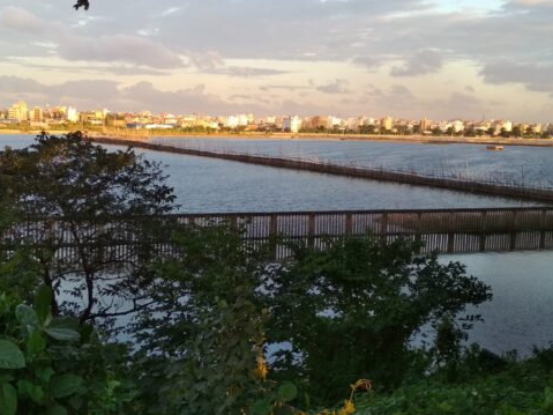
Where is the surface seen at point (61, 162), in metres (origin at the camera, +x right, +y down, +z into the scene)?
(-3.82, -0.80, 11.62)

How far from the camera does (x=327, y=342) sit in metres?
7.86

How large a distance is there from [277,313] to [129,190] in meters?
5.18

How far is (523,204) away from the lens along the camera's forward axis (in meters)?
36.4

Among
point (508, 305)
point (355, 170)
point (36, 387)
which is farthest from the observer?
point (355, 170)

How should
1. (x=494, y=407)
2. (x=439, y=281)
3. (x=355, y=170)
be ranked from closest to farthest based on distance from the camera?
(x=494, y=407) < (x=439, y=281) < (x=355, y=170)

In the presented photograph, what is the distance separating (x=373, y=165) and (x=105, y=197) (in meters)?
63.2

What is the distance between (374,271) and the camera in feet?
29.3

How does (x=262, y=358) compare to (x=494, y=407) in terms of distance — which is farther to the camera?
(x=494, y=407)

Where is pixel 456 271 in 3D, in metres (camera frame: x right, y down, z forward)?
(2.50, 0.88, 9.39)

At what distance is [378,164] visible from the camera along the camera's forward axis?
75495 millimetres

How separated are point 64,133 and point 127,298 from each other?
4090mm

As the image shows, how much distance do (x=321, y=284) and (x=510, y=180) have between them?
1782 inches

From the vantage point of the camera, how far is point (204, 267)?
328 inches

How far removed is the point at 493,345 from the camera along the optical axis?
35.2 feet

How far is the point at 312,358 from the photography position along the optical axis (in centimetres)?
771

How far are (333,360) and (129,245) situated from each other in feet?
15.5

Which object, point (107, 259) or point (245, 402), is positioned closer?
point (245, 402)

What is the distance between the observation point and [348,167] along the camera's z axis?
200 ft

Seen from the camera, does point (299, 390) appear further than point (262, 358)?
Yes

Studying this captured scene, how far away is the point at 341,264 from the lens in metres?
8.78

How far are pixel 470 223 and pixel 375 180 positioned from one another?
1300 inches

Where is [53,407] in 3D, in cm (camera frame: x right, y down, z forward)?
(-42, 37, 123)
